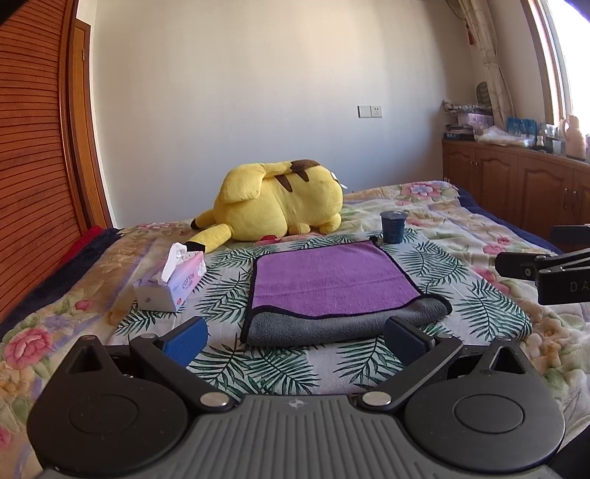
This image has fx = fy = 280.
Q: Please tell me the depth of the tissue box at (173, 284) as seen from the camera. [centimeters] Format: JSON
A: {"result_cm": 42.7}
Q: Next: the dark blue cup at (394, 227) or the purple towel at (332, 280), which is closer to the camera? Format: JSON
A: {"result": "purple towel"}
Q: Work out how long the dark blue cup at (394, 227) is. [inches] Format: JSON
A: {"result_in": 3.0}
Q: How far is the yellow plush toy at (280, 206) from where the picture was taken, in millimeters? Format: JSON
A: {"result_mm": 756}
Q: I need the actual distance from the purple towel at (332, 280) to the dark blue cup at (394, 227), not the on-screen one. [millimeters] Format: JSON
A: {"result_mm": 223}
